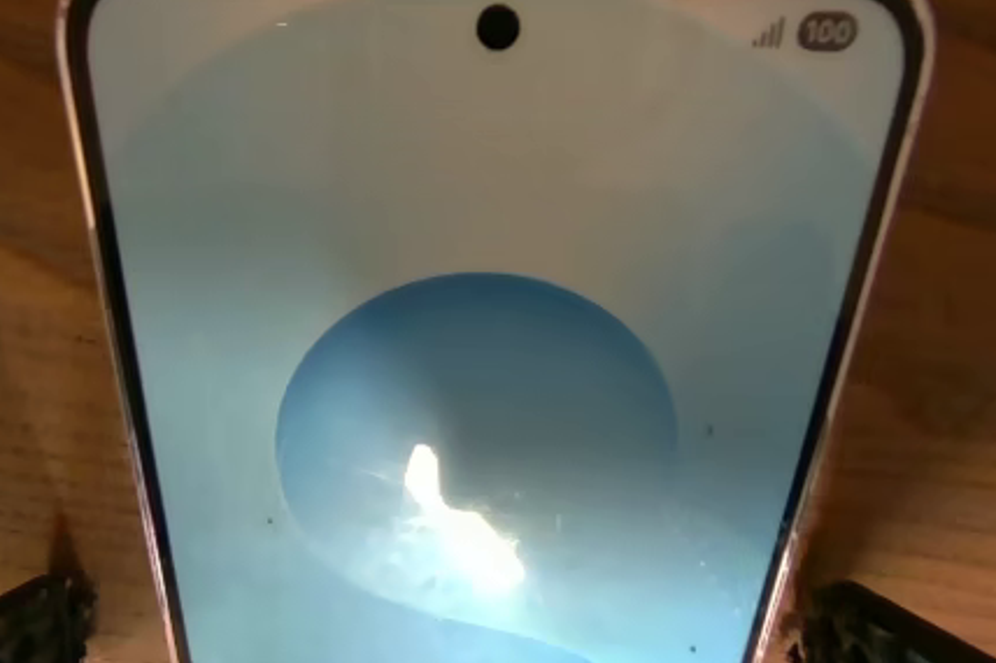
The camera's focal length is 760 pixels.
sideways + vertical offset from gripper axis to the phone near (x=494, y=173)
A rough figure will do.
Approximately 0.01 m to the right and 0.06 m up.
